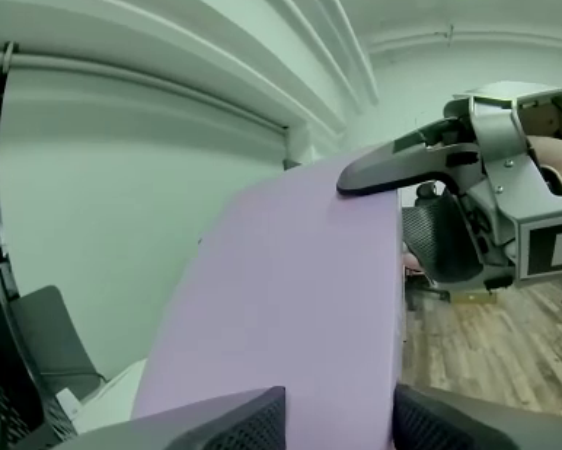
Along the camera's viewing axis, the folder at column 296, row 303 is 10.9 cm out.
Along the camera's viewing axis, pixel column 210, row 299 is 13.9 cm out.
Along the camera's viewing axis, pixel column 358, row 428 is 5.9 cm out.
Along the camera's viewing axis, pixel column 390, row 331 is 8.0 cm out.
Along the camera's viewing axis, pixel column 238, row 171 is 135.0 cm out.
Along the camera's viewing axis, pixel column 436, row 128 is 13.3 cm out.
